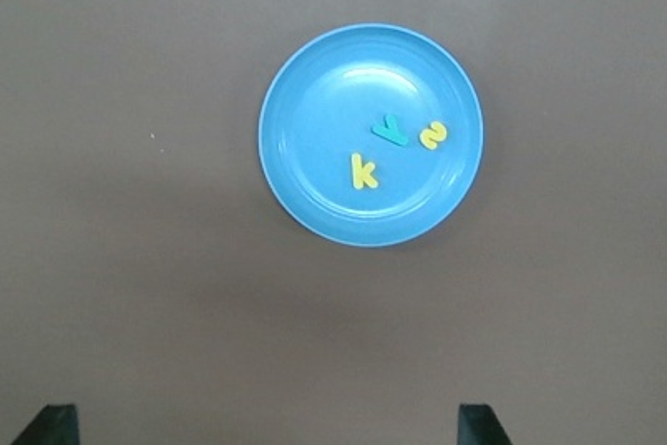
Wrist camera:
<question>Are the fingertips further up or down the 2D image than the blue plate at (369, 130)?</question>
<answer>down</answer>
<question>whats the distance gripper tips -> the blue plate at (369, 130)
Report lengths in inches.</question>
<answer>17.2</answer>
